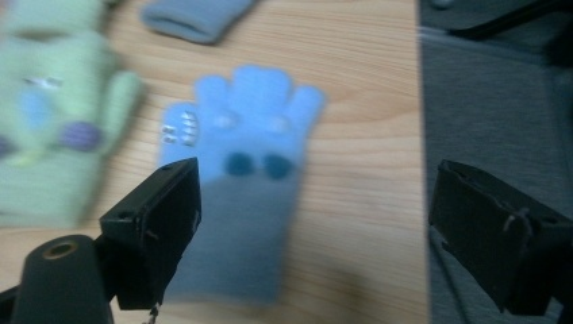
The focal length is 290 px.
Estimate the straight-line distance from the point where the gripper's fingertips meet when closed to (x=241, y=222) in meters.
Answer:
0.037

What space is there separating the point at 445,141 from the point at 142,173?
90.8cm

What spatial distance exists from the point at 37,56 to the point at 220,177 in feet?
0.389

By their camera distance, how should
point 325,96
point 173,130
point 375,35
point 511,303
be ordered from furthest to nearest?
point 375,35 → point 325,96 → point 173,130 → point 511,303

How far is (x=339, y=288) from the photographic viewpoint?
12.9cm

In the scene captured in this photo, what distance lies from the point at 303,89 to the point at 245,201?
0.078 meters

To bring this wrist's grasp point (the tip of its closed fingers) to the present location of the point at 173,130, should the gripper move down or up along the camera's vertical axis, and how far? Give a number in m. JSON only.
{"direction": "up", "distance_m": 0.023}

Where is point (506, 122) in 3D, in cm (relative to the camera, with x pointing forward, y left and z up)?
(91.2, -68.9, 12.4)

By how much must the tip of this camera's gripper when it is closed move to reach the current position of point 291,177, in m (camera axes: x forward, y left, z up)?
(0.028, 0.006, -0.001)

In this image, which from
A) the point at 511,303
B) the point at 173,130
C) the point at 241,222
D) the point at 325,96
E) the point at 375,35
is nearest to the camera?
the point at 511,303

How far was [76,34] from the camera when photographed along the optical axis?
0.546 feet

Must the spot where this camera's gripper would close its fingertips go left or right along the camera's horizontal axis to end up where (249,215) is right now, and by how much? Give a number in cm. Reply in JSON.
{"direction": "left", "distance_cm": 2.5}

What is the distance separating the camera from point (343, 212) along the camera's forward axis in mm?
145

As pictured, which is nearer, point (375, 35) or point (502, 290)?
point (502, 290)

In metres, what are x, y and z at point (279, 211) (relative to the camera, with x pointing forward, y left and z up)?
(0.132, 0.003, -0.022)

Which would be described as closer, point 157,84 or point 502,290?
point 502,290

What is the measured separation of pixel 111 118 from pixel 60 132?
0.077 ft

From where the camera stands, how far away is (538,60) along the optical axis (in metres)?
1.049

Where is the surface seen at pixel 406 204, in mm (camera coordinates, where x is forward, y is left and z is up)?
(148, -60, -22)

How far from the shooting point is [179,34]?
0.641 feet

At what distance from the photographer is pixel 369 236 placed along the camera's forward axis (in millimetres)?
139

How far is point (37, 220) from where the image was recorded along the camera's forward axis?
0.133m

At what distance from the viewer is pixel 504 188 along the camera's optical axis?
2.83 inches

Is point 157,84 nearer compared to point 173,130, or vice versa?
point 173,130

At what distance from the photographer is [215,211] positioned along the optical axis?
5.10 inches

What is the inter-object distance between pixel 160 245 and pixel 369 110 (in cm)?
14.3

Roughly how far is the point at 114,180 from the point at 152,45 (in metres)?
0.101
